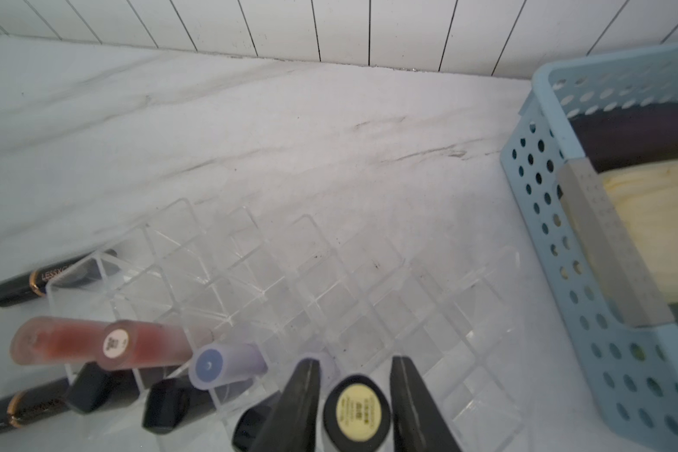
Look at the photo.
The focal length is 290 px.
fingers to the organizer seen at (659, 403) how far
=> About 15.7 cm from the organizer seen at (659, 403).
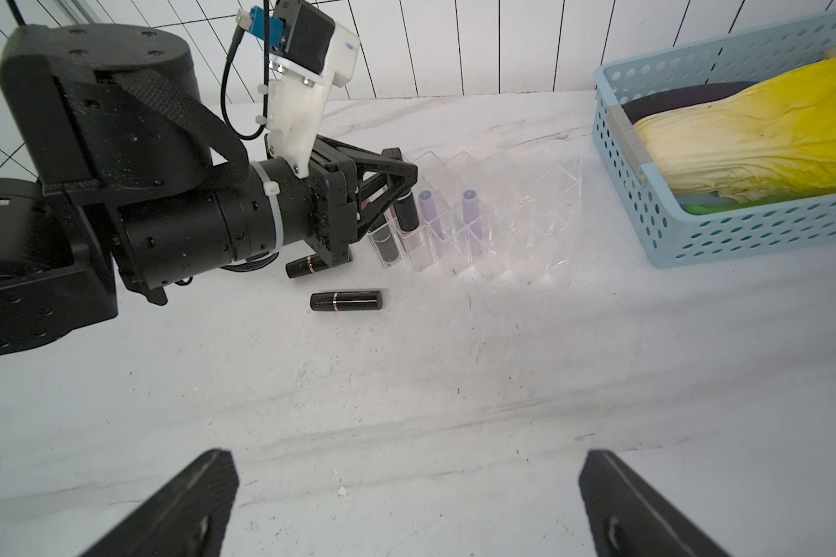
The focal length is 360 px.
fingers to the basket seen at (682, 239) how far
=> About 32.2 cm from the basket seen at (682, 239).
